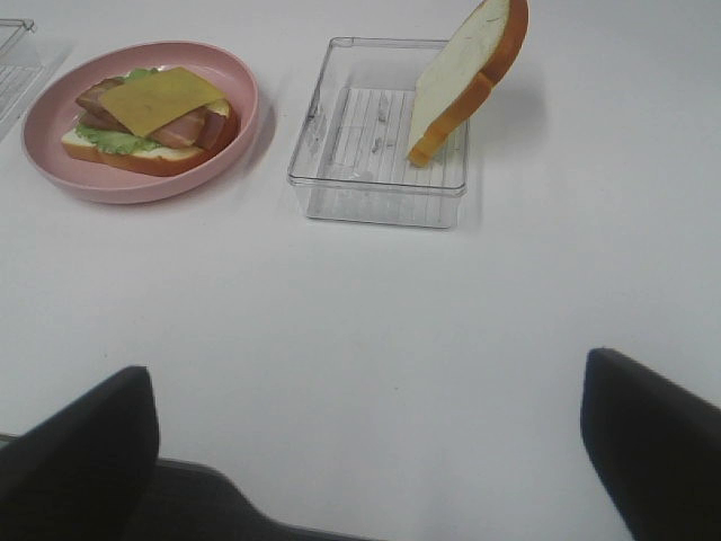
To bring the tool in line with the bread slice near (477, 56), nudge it right.
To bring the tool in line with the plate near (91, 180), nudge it left.
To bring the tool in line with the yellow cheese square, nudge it left.
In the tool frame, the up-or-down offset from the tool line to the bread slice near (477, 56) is 56 mm up.
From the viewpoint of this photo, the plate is 481 mm away.
